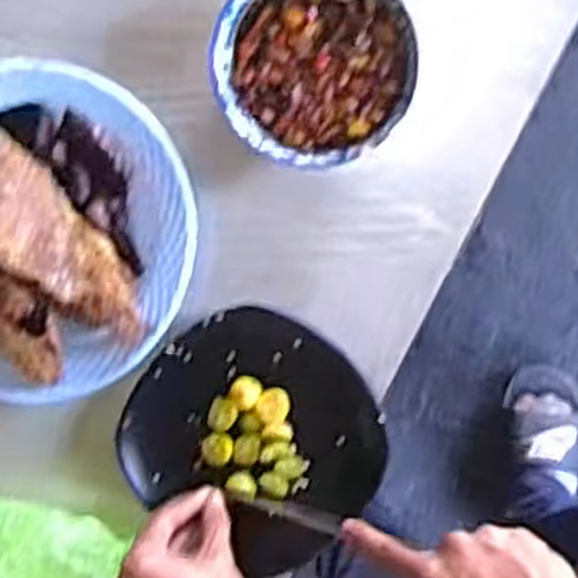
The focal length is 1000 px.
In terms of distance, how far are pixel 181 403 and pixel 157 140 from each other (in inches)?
7.96

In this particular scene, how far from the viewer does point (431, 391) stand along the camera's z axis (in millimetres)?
1461

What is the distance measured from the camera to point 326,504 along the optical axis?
0.78 meters

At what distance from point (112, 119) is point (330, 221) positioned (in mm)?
181

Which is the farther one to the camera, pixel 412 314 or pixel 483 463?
pixel 483 463

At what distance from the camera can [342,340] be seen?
779mm

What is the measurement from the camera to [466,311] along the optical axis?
1.44m

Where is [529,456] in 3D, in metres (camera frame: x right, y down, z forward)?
(0.336, 0.235, 1.367)

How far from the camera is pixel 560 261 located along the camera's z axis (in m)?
1.39

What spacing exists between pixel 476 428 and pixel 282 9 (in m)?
0.85

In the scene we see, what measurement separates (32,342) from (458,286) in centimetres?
81.0

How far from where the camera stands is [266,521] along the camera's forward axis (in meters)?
0.79

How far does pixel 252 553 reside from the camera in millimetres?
785

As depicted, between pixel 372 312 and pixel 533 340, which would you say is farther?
pixel 533 340

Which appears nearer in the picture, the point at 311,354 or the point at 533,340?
the point at 311,354

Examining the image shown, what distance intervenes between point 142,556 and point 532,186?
0.86 m

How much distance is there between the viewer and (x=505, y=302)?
1405 mm

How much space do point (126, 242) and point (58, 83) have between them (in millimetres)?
131

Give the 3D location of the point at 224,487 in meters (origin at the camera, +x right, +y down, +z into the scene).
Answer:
(-0.050, 0.155, 0.780)

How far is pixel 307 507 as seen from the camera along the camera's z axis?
0.78 metres

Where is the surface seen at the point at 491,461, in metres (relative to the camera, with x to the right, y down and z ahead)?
(0.290, 0.247, 1.407)
